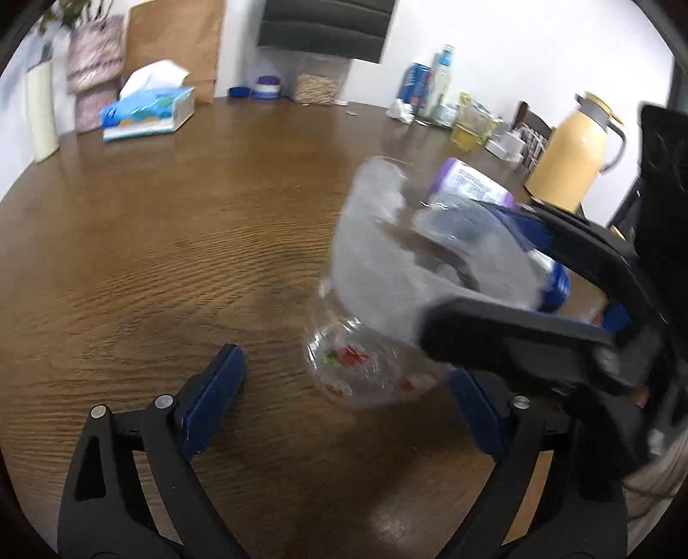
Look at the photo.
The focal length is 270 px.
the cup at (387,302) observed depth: 6.3 cm
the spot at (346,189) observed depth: 25.5 cm
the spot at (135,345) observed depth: 10.8 cm
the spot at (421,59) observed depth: 55.1 cm
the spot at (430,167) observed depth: 36.8 cm
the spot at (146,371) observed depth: 10.2 cm
